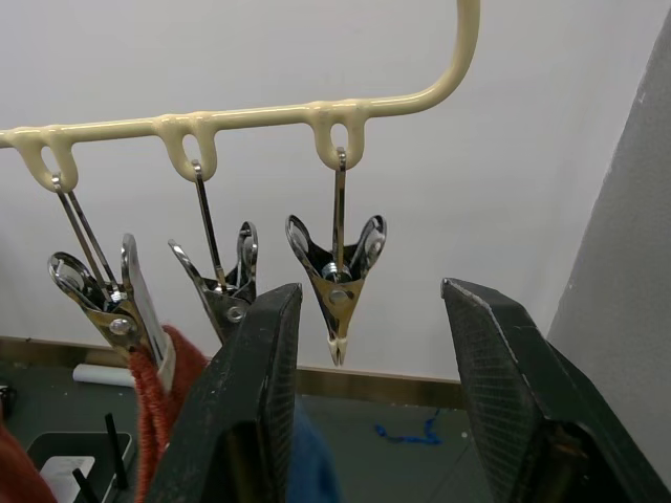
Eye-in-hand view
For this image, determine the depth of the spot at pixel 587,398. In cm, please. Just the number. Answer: 6.4
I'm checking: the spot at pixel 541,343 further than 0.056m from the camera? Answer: Yes
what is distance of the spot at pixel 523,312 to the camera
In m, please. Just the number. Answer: 0.079
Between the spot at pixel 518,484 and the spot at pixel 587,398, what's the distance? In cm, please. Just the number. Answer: 1.9
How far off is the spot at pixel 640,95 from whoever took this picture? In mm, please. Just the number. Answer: 653
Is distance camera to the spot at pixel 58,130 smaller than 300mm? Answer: Yes
